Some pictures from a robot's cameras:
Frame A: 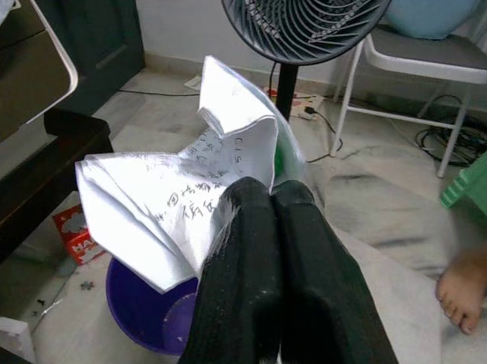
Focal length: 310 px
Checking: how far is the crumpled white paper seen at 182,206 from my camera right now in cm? 11
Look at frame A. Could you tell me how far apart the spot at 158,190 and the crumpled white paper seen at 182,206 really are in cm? 1
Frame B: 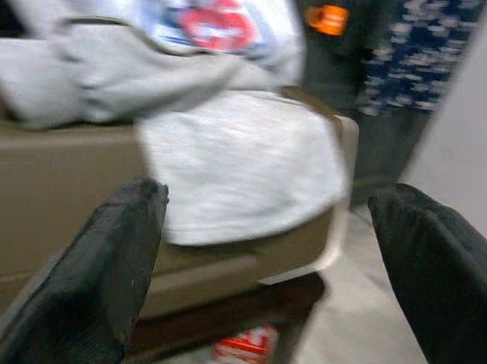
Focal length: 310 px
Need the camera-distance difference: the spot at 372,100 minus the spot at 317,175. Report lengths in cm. 58
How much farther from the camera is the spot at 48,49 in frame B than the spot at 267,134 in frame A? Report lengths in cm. 14
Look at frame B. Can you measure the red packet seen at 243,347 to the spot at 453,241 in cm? 80
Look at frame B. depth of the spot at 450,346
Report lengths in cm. 7
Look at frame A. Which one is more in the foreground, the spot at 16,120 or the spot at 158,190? spot at 158,190
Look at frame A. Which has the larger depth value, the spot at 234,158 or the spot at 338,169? spot at 338,169
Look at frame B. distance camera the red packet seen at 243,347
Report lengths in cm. 76
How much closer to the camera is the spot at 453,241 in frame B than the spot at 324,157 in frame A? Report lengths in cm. 109
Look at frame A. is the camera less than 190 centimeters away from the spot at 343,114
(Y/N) Y
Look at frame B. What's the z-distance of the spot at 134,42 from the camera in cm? 30
